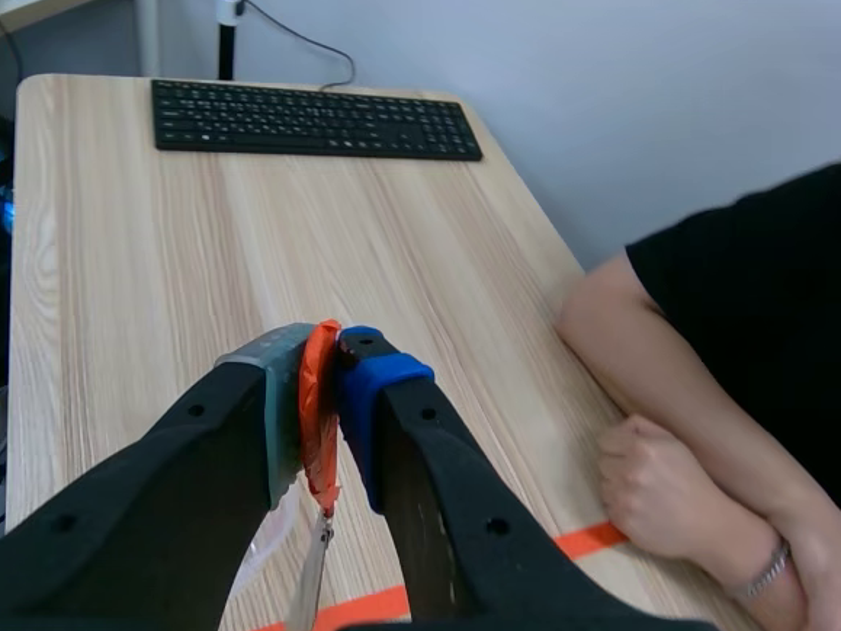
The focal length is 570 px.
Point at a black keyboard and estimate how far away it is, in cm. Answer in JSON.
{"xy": [206, 117], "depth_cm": 65.9}
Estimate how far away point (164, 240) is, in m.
0.552
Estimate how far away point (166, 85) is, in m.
0.670
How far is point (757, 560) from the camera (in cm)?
42.4
